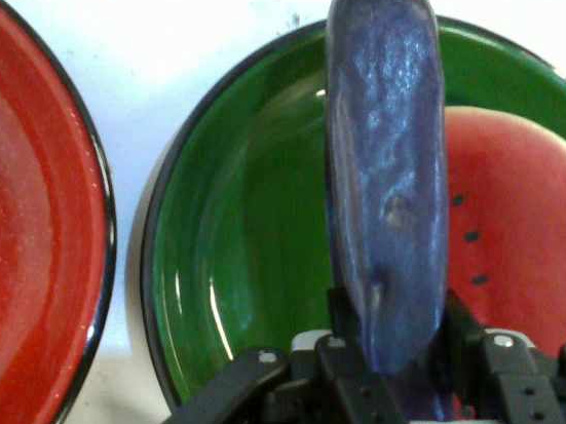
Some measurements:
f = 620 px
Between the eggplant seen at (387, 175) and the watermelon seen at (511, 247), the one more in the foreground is the eggplant.
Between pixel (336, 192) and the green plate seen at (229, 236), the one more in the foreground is pixel (336, 192).
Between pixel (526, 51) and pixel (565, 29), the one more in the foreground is pixel (526, 51).
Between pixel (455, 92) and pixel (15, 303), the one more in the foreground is pixel (15, 303).
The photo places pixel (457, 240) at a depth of 25.4 cm.
